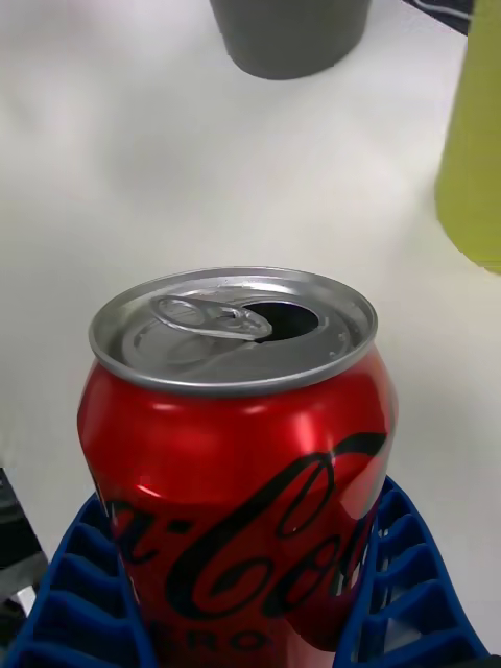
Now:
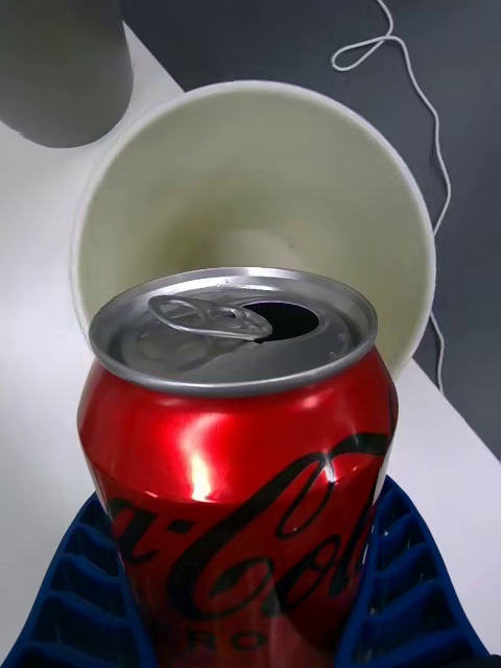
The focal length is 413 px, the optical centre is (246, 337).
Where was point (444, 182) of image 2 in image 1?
out of view
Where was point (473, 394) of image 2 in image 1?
out of view
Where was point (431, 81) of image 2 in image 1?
out of view
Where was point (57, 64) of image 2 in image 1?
out of view
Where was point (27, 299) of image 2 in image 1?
[251, 220]
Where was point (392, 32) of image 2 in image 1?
out of view
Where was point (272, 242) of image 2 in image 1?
out of view
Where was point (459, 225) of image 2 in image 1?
out of view
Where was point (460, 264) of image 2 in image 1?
out of view
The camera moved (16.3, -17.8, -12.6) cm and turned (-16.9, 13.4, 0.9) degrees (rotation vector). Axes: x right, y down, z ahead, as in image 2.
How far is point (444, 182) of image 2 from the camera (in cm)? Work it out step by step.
In image 1: out of view, so can't triangulate
Depth ≈ 121.7 cm
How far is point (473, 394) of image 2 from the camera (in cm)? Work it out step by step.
In image 1: out of view, so can't triangulate
Depth ≈ 120.6 cm
